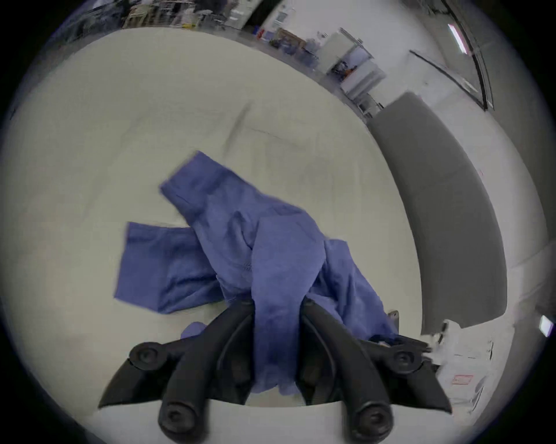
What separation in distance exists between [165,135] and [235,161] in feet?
0.385

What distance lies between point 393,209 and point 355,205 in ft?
1.163

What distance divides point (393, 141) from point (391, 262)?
0.868 metres

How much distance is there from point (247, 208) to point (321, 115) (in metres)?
0.552

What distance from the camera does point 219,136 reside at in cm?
23.3

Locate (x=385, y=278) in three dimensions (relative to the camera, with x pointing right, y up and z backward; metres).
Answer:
(0.301, -0.157, -0.381)

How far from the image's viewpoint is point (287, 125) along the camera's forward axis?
0.352 metres

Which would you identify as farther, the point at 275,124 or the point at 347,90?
the point at 347,90

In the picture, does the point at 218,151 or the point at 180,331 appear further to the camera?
the point at 218,151

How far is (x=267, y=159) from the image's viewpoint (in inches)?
10.74

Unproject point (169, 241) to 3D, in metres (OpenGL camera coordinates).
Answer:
(-0.115, -0.020, -0.149)

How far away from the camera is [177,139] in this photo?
0.628ft

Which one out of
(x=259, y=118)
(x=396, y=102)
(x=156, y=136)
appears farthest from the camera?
(x=396, y=102)

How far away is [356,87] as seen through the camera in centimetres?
423.3

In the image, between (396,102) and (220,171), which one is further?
(396,102)

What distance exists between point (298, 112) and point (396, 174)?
0.765 meters

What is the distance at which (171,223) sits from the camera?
16.1cm

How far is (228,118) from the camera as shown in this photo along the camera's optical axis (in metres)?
0.257

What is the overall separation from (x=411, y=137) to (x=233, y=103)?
1057 millimetres

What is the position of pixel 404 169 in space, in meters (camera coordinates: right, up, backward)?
(0.753, 0.320, -0.762)

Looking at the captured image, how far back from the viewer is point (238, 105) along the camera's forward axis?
285 mm

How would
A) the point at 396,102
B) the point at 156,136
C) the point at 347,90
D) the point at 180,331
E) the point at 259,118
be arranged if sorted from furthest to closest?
the point at 347,90
the point at 396,102
the point at 259,118
the point at 156,136
the point at 180,331

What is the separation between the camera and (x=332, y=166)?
1.286 ft
